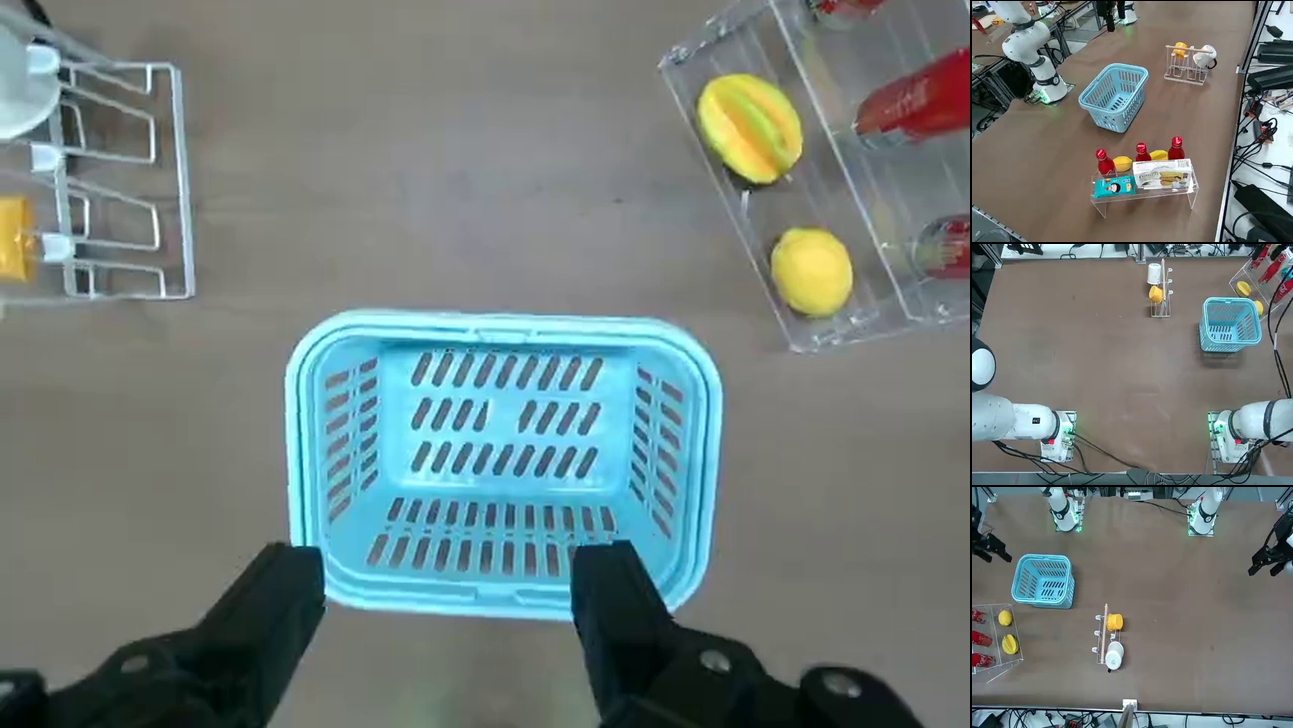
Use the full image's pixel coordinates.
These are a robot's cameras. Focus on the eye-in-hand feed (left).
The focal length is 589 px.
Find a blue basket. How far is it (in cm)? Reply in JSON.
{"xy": [502, 328], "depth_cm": 42.4}
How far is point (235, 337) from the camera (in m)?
0.619
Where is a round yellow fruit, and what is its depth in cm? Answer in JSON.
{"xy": [813, 272], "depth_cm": 51.9}
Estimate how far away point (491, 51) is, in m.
0.559
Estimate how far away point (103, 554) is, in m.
0.668
